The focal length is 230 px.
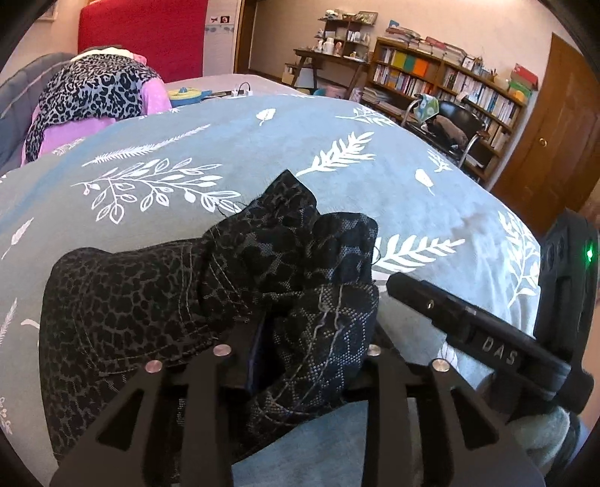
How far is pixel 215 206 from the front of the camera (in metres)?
0.28

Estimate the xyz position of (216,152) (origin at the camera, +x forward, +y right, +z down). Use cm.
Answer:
(37.2, -14.4, -16.9)

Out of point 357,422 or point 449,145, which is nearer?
point 357,422

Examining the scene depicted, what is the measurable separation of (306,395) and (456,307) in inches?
3.75

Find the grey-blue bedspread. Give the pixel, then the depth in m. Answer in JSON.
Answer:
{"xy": [263, 150], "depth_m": 0.396}

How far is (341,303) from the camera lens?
0.257 ft

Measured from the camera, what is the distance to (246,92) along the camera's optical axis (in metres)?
1.04

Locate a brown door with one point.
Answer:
[555,124]

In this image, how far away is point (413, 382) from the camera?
0.198 feet

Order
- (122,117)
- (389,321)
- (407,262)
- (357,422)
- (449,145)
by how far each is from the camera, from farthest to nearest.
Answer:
(449,145) > (122,117) > (407,262) > (389,321) > (357,422)

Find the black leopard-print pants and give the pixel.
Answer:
(123, 311)

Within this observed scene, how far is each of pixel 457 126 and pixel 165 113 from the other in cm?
162.2

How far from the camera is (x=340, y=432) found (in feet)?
0.42

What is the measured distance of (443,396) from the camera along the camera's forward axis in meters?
0.05

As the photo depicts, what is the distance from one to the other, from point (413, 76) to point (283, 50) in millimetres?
2675

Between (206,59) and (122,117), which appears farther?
(206,59)

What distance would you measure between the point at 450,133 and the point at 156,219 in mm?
1505

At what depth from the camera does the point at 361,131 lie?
1.711 feet

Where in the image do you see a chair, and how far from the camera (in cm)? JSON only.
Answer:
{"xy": [463, 115], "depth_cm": 108.2}

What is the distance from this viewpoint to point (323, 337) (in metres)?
0.07

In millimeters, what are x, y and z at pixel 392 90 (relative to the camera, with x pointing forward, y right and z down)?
(1724, 934, -1533)
